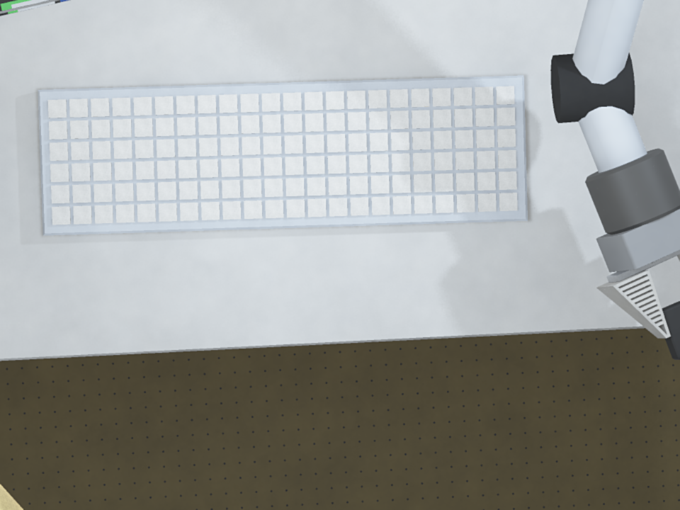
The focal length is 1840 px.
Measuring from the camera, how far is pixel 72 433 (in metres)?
2.475

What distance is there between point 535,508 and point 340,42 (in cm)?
102.2

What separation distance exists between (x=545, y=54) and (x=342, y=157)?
0.206 meters

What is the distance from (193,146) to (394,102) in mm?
183

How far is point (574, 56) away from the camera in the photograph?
5.043ft

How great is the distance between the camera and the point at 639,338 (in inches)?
97.63

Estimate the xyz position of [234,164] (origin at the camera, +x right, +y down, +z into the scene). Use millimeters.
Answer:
(-94, -80, 1641)

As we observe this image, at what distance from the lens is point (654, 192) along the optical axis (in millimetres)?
1530

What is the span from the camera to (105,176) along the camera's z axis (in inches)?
64.58

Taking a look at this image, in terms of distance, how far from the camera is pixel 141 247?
1.660m

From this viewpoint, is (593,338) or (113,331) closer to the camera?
(113,331)

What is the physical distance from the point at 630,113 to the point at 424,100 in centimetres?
19.3

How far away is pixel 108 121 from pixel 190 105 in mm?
75

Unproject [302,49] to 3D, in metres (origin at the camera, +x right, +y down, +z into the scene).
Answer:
(-0.033, -0.185, 1.655)

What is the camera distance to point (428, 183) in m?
1.644

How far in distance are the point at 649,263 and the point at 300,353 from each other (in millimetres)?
1000

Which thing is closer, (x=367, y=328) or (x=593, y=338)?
(x=367, y=328)

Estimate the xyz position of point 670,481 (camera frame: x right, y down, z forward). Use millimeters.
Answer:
(446, 306, 2487)

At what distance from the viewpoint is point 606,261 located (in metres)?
1.579

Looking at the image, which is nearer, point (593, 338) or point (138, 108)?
point (138, 108)

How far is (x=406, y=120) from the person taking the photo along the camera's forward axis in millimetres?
1642
